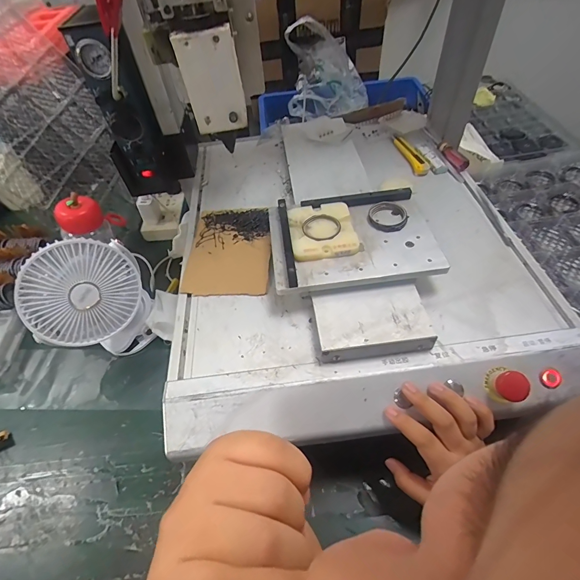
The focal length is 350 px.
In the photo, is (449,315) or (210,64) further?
(449,315)

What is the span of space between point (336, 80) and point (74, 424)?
93.3 centimetres

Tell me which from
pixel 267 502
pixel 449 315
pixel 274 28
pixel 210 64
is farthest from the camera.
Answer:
pixel 274 28

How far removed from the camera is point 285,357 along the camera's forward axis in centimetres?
37.6

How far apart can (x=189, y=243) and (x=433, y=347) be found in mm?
354

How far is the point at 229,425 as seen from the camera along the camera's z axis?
1.149 ft

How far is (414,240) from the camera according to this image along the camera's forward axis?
0.414m

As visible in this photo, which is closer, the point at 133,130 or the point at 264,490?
the point at 264,490

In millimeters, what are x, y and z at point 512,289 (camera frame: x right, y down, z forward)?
(261, 0, 406)

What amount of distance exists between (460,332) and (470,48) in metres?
0.425

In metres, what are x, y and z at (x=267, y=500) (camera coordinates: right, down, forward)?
(-0.009, 0.086, 0.143)

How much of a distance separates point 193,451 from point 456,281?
348mm

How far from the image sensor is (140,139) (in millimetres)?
543

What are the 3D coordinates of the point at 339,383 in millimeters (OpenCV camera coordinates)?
(51, 95, 355)

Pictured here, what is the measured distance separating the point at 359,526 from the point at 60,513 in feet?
1.187

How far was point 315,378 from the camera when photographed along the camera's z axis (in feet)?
1.174

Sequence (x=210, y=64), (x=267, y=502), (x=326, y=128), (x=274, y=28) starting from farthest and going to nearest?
(x=274, y=28) > (x=326, y=128) > (x=210, y=64) > (x=267, y=502)

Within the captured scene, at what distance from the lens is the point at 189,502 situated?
14.9cm

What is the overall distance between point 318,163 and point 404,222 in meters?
0.207

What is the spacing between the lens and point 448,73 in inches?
22.23

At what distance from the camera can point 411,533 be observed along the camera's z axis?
15.11 inches

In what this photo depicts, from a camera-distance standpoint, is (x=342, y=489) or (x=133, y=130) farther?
(x=133, y=130)

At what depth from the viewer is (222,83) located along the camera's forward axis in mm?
345
